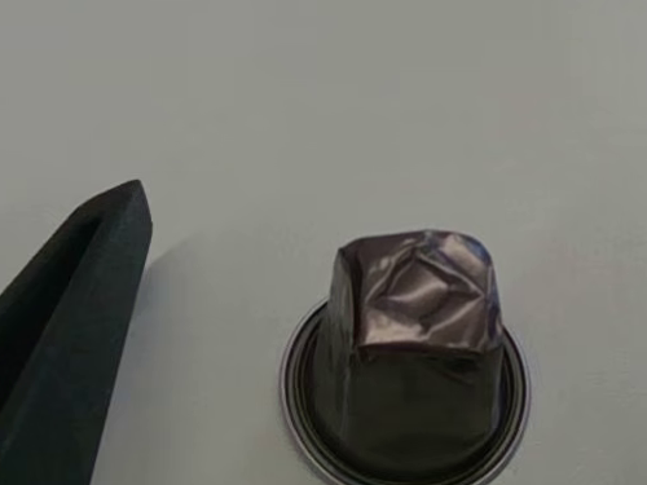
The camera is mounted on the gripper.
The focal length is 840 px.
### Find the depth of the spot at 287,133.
156mm

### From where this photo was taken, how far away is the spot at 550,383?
123mm

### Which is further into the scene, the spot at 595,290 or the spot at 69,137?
the spot at 69,137

